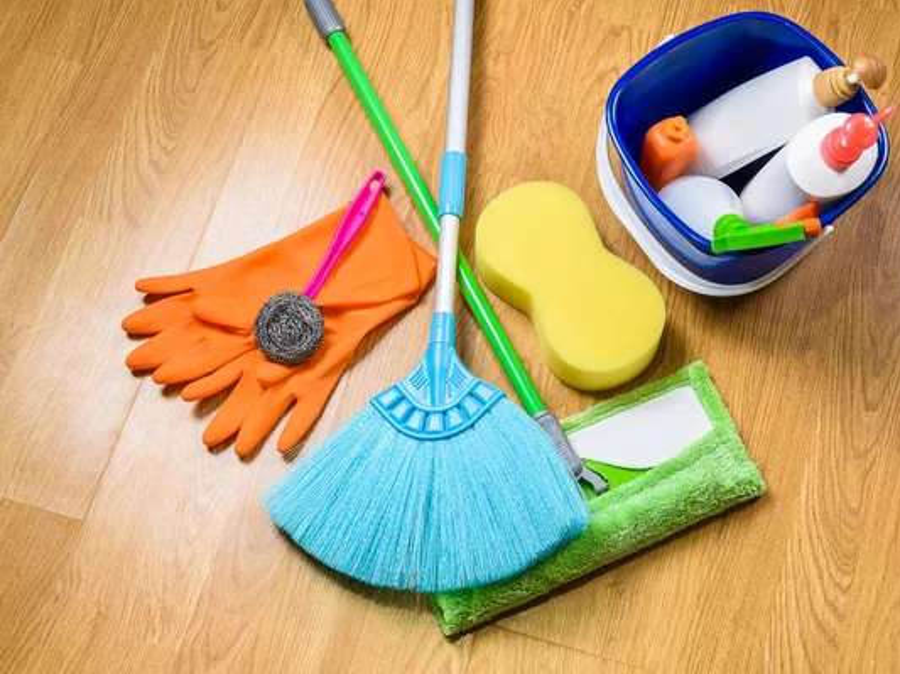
Prompt: To grasp the white bottle with orange cap @ (816, 166), what opening width is needed, in cm?
Response: I'd say 7 cm.

Prompt: Could a parallel gripper set to 7 cm close around the yellow sponge @ (569, 286)? (Y/N)
Response: N

Prompt: Please work out how wide the blue plastic bucket is. I need it in cm.
Response: About 27 cm, judging by the image.

Prompt: How wide is the orange rubber glove @ (235, 306) from the gripper's point of view, in cm?
Response: It's about 16 cm across.

